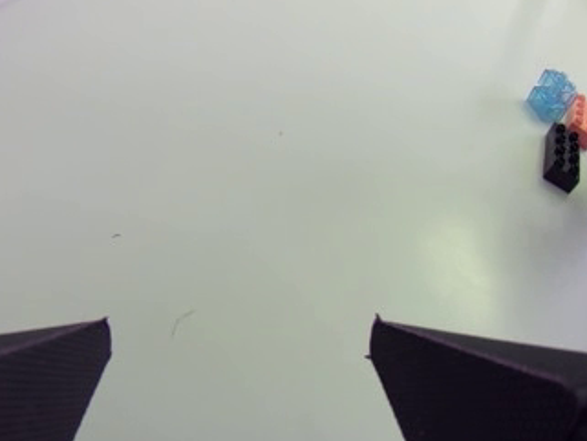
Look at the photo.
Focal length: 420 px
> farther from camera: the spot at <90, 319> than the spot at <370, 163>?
No.
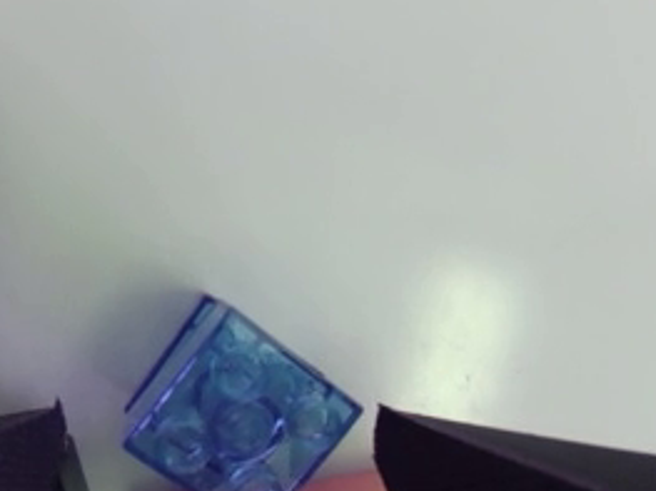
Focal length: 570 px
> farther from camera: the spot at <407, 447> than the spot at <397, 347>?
No.
